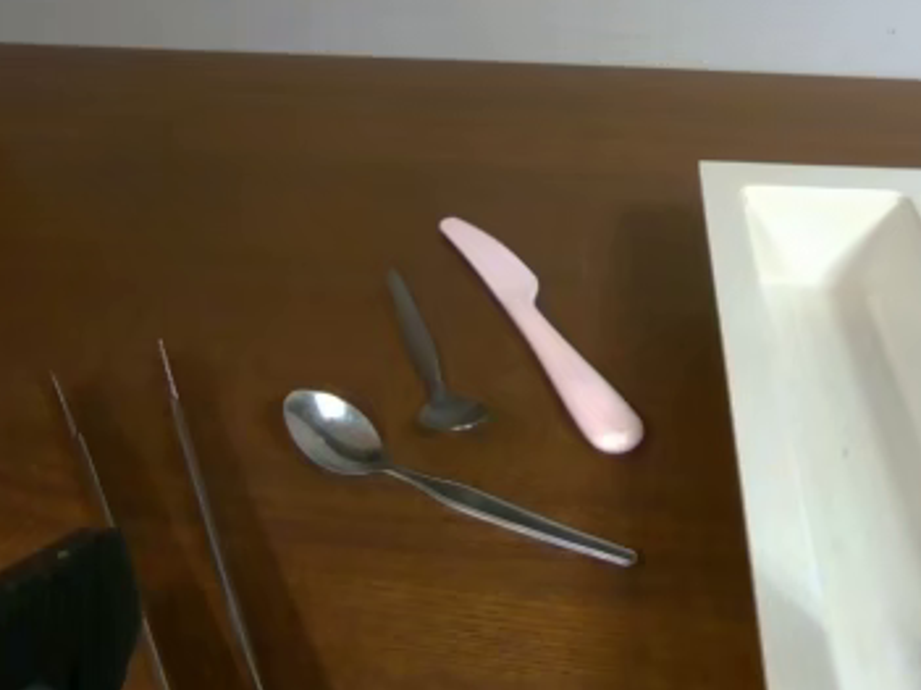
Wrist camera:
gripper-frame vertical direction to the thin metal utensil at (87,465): Down.
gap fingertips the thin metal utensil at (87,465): 28 cm.
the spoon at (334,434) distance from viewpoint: 33 cm.
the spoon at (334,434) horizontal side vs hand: Left.
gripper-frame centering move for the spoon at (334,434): 8 cm left, 13 cm down.
